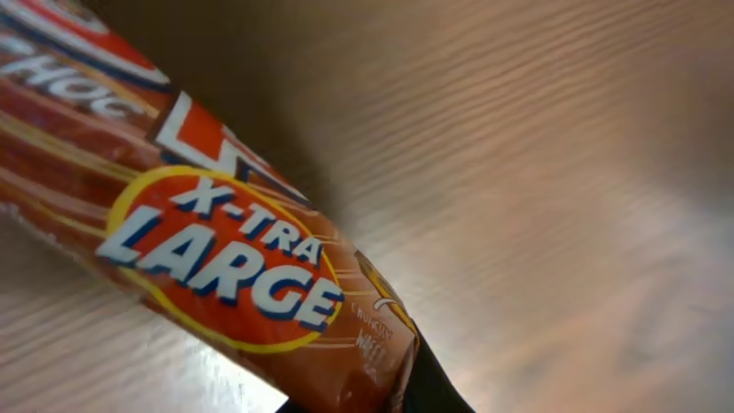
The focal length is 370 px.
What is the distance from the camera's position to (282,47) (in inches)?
3.81

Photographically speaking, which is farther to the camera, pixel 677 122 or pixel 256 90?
pixel 677 122

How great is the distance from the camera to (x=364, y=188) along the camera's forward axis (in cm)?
11.3

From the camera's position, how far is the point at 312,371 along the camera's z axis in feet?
0.204

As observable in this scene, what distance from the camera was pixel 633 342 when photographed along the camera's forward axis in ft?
0.554

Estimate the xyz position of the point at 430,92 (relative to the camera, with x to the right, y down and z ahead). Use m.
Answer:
(0.018, -0.034, 0.112)

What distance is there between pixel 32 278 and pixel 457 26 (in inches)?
5.18

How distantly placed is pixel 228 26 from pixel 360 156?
4.8 centimetres

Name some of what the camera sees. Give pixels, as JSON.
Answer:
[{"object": "packet", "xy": [218, 248]}]

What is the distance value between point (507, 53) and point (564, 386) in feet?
0.461

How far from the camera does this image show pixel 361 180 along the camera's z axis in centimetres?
11.2

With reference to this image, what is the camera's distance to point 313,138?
10.5 cm

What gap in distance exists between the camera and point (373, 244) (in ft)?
0.386

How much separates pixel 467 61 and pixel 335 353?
0.093 metres

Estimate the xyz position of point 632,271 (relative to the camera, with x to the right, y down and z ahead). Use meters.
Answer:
(0.113, 0.028, 0.159)

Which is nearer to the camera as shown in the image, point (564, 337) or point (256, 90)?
point (256, 90)

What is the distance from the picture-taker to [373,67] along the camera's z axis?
10.5cm

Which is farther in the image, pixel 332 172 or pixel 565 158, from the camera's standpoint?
pixel 565 158
